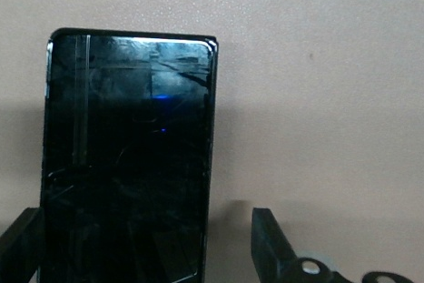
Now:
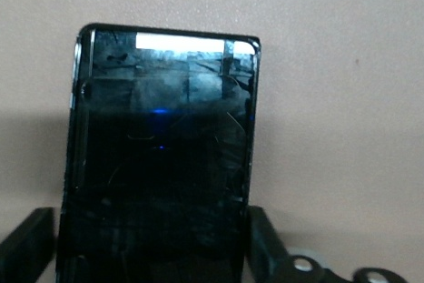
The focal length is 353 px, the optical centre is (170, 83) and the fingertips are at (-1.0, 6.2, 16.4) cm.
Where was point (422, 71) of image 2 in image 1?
[372, 63]
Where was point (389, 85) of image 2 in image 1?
[341, 76]
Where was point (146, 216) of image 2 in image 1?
[117, 203]
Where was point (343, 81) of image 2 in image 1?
[299, 74]
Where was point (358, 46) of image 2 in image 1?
[311, 42]
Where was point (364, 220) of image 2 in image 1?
[320, 201]
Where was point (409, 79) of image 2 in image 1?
[359, 71]
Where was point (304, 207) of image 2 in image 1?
[264, 191]
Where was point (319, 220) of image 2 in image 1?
[279, 203]
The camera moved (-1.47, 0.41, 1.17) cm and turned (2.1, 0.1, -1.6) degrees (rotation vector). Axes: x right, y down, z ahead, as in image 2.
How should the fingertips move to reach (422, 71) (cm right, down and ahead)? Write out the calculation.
In image 1: (372, 63)
Lens distortion: small
With the camera's turn undone = (372, 63) rotated by (-2.1, -0.1, 1.6) degrees = (371, 82)
Parallax in x = 371 - 422 = -51 px
Pixels from centre = 371 - 170 = 201 px
Depth = (focal length · move right - pixels from centre · move ahead) / parallax = (353 · (-1.47) - 201 · 1.17) / (-51) = (-518.91 - 235.17) / (-51) = -754.08 / (-51) = 14.8 cm
Right of the camera = (x - centre x) · depth / focal length = (422 - 170) · 14.8 / 353 = 10.6 cm
Down from the camera = (y - centre y) · depth / focal length = (71 - 83) · 14.8 / 353 = -0.5 cm
From the fingertips = (right, down, depth) - fingertips = (10.6, -0.5, 14.8) - (-1.0, 6.2, 16.4) = (11.6, -6.7, -1.6) cm
Would closing now pinch that exact spot? no
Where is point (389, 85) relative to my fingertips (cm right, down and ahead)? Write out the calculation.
In image 1: (341, 76)
Lens distortion: small
With the camera's turn undone = (341, 76) rotated by (-2.1, -0.1, 1.6) degrees = (340, 94)
Parallax in x = 340 - 389 = -49 px
Pixels from centre = 340 - 170 = 170 px
Depth = (focal length · move right - pixels from centre · move ahead) / parallax = (353 · (-1.47) - 170 · 1.17) / (-49) = (-518.91 - 198.9) / (-49) = -717.81 / (-49) = 14.6 cm
Right of the camera = (x - centre x) · depth / focal length = (389 - 170) · 14.6 / 353 = 9.1 cm
Down from the camera = (y - centre y) · depth / focal length = (85 - 83) · 14.6 / 353 = 0.1 cm
From the fingertips = (right, down, depth) - fingertips = (9.1, 0.1, 14.6) - (-1.0, 6.2, 16.4) = (10.1, -6.1, -1.8) cm
Would closing now pinch that exact spot? no
